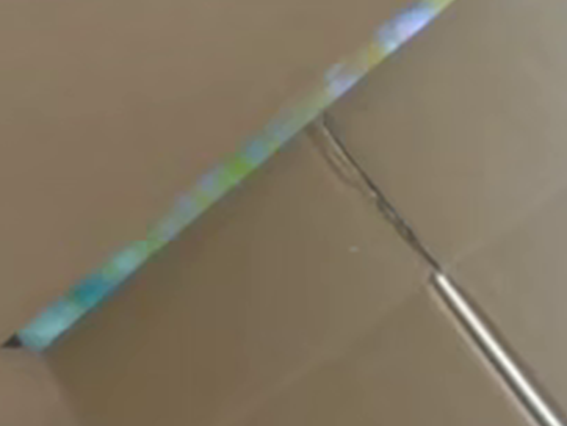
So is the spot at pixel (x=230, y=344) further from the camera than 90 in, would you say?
No

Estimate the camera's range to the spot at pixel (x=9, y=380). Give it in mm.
Maybe 1006 mm.

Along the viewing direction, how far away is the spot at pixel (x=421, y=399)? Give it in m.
About 0.944 m from the camera.

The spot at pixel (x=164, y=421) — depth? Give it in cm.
The camera is 104.1 cm from the spot at pixel (x=164, y=421).

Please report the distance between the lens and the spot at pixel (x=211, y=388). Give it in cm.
The spot at pixel (x=211, y=388) sits about 102.8 cm away.

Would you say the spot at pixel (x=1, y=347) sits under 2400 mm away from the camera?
Yes

